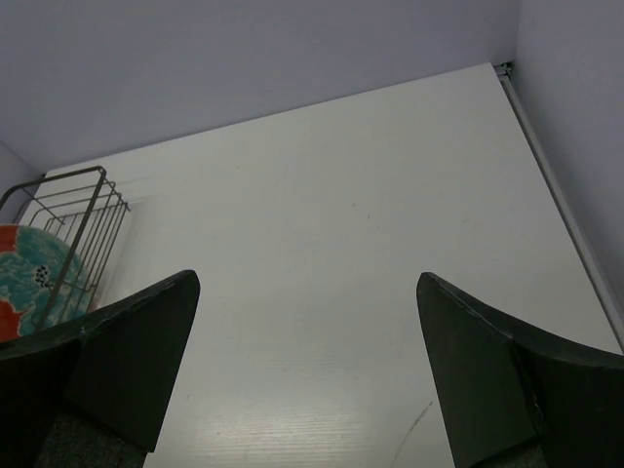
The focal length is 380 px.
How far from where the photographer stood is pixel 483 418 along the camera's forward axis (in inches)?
3.49

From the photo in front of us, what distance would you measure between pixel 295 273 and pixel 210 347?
168 mm

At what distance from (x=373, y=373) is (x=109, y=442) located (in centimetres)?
42.8

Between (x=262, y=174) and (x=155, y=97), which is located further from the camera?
(x=155, y=97)

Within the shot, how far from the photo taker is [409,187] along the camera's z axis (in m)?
0.628

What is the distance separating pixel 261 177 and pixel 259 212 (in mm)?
84

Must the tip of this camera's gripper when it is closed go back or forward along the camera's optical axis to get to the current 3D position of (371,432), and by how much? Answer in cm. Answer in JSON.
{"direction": "forward", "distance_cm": 29.6}

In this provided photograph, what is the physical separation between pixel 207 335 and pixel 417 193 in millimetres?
397

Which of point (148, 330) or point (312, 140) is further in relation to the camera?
point (312, 140)

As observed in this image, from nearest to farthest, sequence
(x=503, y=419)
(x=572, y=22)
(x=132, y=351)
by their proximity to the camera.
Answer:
(x=503, y=419) < (x=132, y=351) < (x=572, y=22)

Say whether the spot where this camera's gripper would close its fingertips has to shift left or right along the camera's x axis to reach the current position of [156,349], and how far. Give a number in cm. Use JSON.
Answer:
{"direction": "left", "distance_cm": 4.3}

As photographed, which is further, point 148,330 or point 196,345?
point 196,345

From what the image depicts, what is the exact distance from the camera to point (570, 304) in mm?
459

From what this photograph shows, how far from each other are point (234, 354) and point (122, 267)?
0.316 metres

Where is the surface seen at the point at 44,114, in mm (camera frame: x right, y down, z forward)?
(-639, -270, 875)

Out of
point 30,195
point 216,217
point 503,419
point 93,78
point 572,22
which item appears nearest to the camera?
point 503,419

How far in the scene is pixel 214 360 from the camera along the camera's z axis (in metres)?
0.555

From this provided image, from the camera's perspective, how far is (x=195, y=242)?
696 mm

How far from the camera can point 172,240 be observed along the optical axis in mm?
716

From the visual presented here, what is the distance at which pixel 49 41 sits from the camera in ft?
2.404

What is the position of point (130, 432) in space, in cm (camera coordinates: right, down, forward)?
(-5.0, 5.2, 9.8)

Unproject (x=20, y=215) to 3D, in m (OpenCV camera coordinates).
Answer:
(-0.741, -0.038, 0.935)

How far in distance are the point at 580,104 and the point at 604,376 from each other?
2.014 ft

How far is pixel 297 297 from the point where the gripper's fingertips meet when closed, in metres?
0.432

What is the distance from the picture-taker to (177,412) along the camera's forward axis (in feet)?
1.724

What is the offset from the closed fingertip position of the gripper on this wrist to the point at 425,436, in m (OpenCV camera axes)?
(0.124, 0.211, 0.277)

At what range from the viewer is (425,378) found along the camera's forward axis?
45.9 cm
